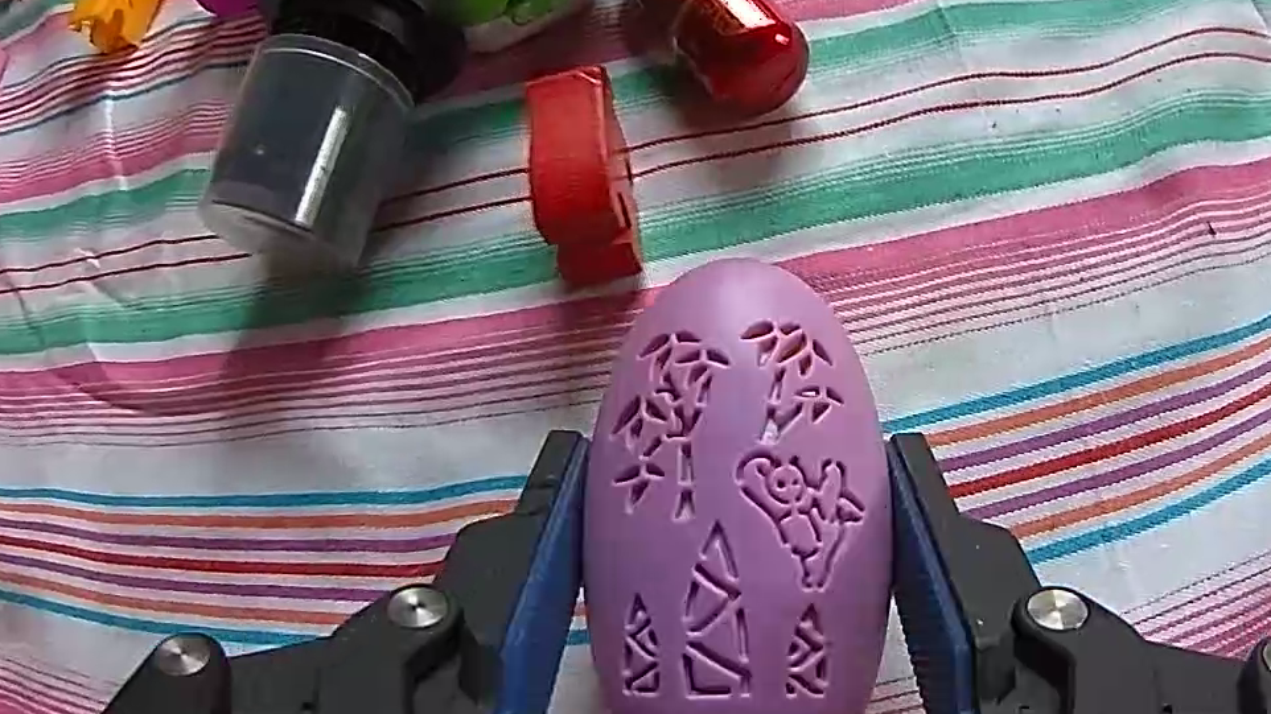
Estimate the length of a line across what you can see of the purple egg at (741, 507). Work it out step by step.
Actual size ≈ 4.1 cm
Opposite edges: (581, 507), (892, 507)
Size in the image = 892 − 581 = 311 px
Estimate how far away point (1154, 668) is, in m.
0.066
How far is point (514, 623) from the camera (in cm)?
7.6
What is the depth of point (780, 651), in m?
0.091
